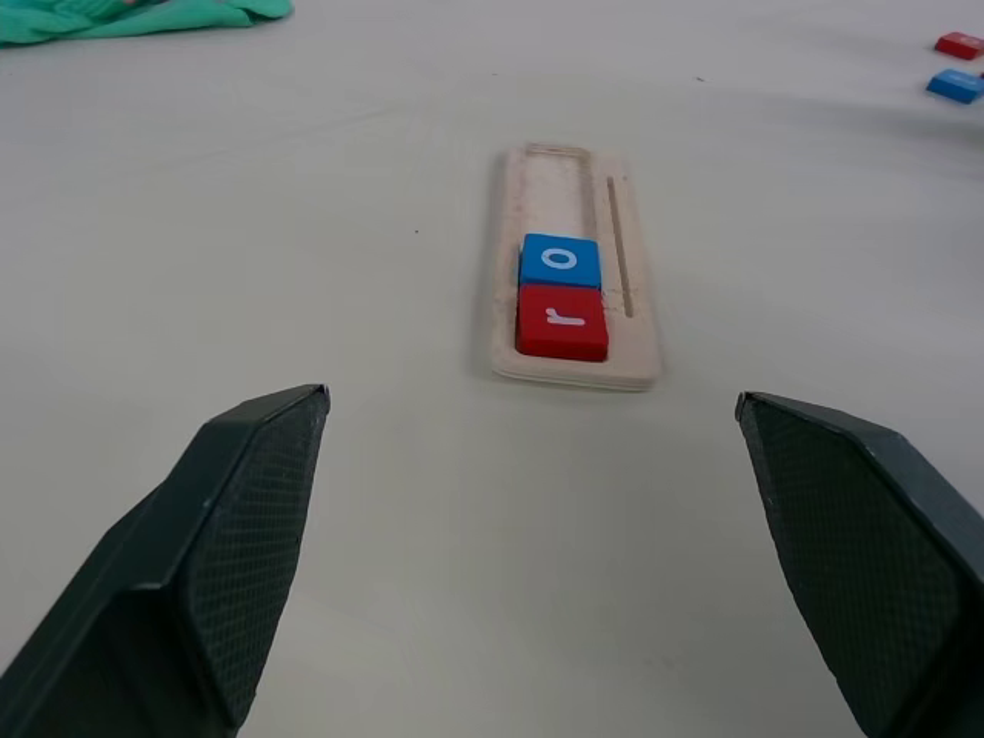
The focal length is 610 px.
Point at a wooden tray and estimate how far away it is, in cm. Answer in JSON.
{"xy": [638, 332], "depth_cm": 22.9}
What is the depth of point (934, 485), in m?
0.066
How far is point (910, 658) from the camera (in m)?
0.062
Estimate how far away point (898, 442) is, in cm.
7.3
